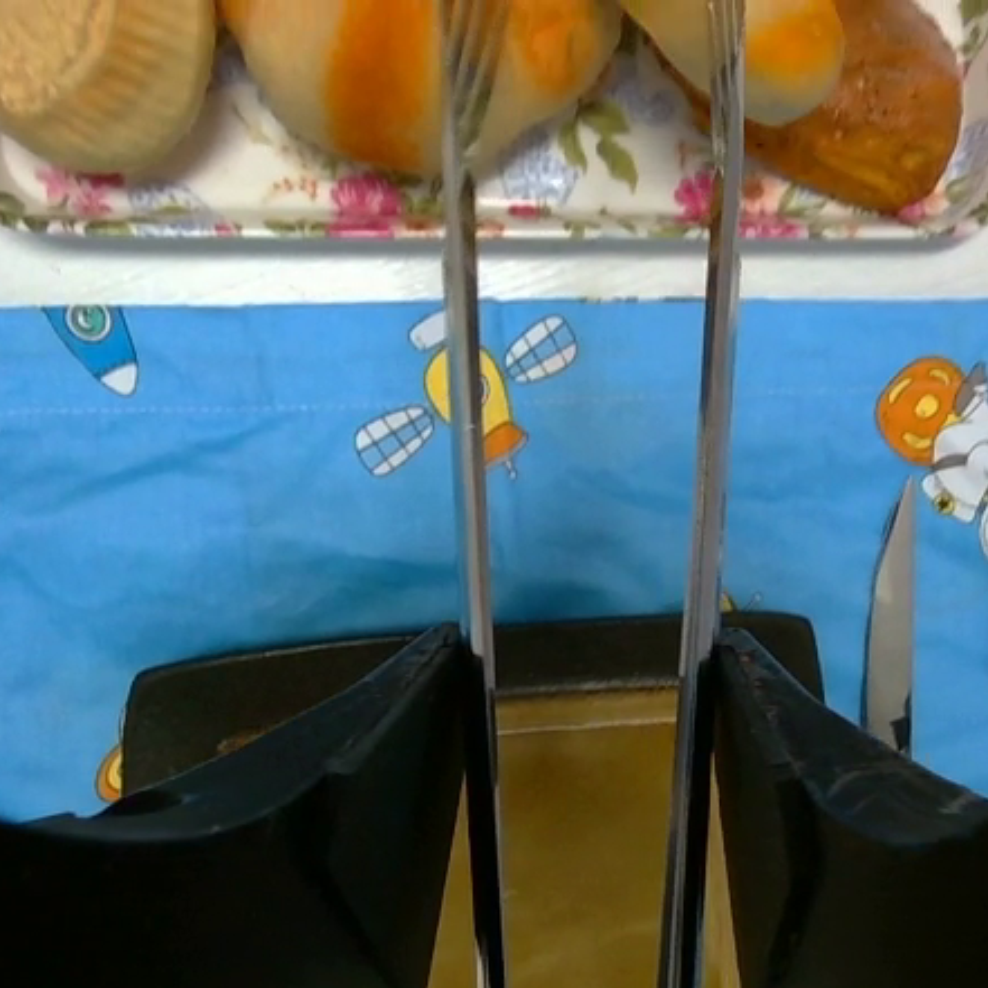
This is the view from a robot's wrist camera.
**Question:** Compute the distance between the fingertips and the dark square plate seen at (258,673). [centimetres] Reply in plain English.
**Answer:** About 12.6 cm.

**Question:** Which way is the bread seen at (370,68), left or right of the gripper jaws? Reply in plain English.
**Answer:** Left for the bread seen at (370,68).

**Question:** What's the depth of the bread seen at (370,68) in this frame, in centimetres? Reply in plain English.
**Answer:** About 20.0 cm from the camera.

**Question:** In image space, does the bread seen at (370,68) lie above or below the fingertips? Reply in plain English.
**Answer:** The bread seen at (370,68) appears above the fingertips in the photo.

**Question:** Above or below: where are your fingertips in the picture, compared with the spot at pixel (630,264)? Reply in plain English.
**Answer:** The fingertips appear below the spot at pixel (630,264) in the picture.

